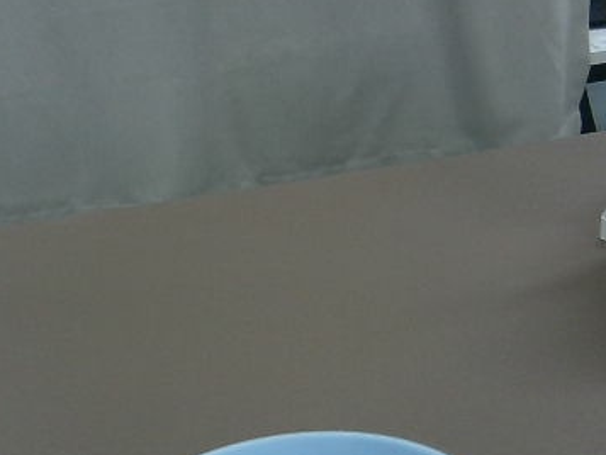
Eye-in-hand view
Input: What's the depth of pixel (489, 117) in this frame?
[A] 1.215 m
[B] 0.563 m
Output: A
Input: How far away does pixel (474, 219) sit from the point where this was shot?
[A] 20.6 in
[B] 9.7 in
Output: A
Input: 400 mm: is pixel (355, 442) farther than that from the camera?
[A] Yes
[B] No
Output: B
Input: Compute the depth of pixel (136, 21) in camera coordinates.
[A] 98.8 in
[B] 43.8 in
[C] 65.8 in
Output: B
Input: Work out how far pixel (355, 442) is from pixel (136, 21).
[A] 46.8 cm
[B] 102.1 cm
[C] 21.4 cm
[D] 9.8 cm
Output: B
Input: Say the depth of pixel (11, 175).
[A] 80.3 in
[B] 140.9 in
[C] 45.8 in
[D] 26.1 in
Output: C
